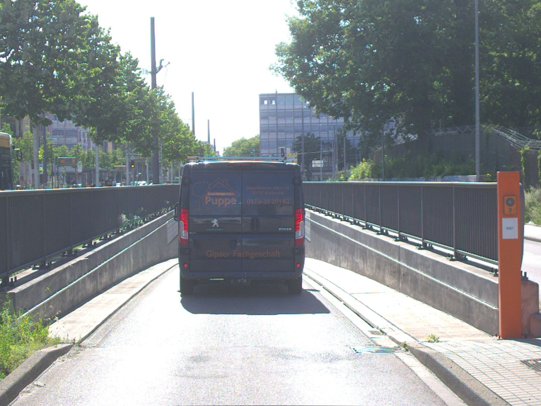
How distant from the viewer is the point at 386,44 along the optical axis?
65.9 m

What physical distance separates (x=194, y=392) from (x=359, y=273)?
54.0 feet

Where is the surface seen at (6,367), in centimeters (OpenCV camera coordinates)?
(-217, 135, 954)

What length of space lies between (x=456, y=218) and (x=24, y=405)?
8553mm

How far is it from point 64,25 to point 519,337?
1437 centimetres

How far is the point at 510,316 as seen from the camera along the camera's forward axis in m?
11.2

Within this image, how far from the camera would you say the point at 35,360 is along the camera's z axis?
9.96m

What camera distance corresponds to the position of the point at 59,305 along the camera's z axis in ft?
45.7

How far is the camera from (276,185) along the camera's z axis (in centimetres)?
1792

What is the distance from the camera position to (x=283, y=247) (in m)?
17.8

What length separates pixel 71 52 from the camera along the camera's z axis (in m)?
23.0

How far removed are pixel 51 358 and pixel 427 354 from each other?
3.46 metres

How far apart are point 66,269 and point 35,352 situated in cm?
502

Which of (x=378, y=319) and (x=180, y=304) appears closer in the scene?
(x=378, y=319)

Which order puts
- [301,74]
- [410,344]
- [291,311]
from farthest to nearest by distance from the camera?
[301,74]
[291,311]
[410,344]

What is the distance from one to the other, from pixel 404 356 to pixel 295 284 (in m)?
7.07

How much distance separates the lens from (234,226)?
58.5 feet

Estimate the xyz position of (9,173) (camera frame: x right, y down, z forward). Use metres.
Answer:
(-8.86, -0.98, 39.37)

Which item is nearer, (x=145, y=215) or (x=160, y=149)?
(x=145, y=215)

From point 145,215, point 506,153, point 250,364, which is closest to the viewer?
point 250,364

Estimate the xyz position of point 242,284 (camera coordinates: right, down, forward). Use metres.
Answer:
(-0.44, 1.24, 17.78)

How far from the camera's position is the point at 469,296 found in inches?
533

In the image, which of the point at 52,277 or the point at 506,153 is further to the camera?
the point at 506,153
